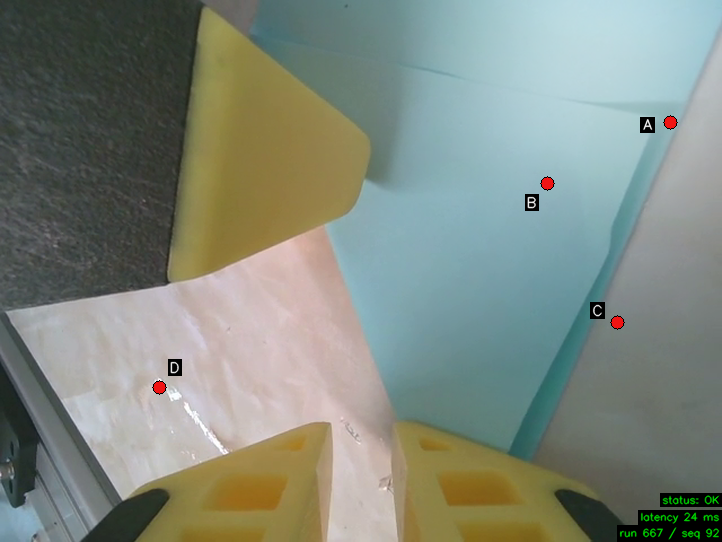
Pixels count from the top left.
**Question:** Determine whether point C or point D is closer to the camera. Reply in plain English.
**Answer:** Of point D and point C, the one nearer the lens is point C.

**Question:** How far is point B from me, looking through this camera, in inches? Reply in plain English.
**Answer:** The distance from the camera to point B is 3.0 inches.

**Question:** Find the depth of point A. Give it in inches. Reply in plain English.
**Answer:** Point A lies at roughly 2.5 inches from the camera.

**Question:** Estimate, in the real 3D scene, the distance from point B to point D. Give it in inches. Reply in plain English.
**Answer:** Taking depth into account, point B and point D are 6.1 inches apart.

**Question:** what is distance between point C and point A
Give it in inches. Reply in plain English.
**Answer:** Measured point to point, point C and point A are 1.2 inches apart.

